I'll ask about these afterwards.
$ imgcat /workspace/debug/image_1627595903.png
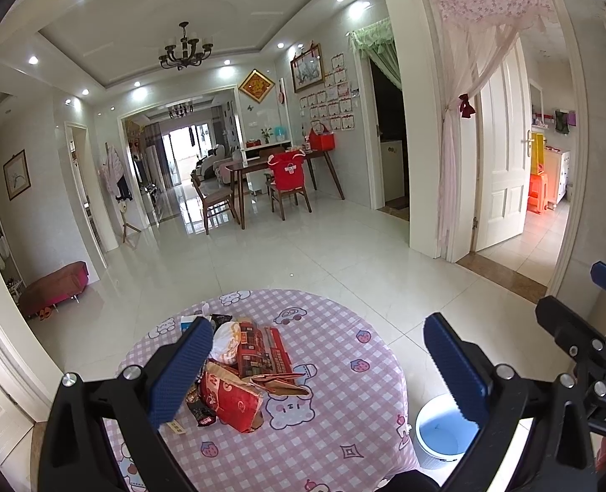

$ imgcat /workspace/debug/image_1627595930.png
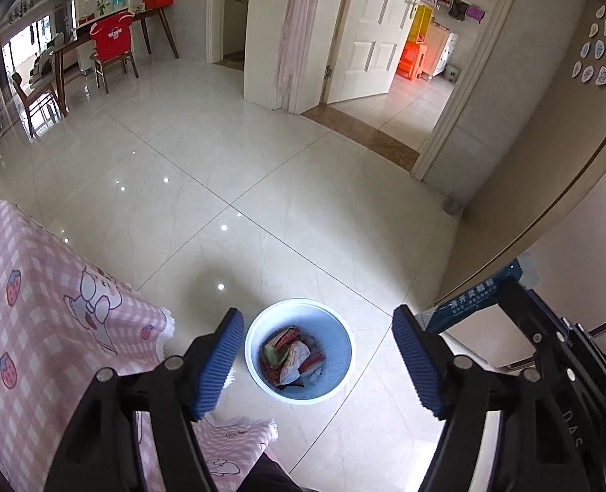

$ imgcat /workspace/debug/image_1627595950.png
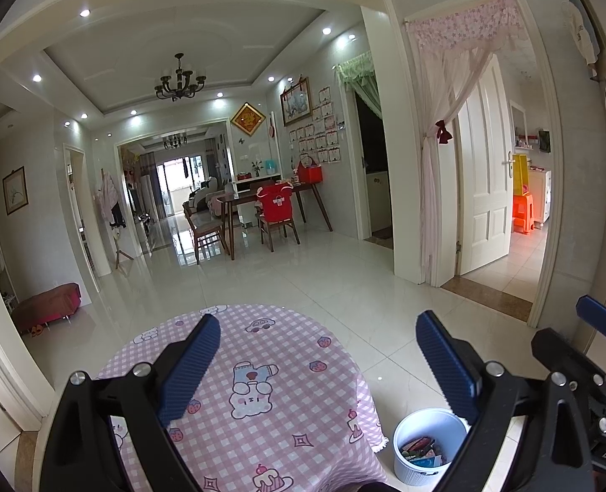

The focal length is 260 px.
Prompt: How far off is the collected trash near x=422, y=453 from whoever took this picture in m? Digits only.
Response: 0.62

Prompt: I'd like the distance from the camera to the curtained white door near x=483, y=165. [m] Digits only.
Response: 1.60

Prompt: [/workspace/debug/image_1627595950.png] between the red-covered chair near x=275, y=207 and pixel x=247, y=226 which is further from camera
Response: pixel x=247, y=226

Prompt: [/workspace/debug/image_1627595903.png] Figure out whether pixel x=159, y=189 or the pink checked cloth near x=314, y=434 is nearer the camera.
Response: pink checked cloth near x=314, y=434

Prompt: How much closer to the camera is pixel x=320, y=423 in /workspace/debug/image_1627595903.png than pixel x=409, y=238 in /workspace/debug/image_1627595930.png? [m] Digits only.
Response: 0.77

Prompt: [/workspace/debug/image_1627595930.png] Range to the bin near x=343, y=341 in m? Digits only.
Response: 0.59

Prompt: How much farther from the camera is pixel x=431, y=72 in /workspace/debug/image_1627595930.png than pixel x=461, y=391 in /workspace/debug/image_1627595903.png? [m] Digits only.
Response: 2.26

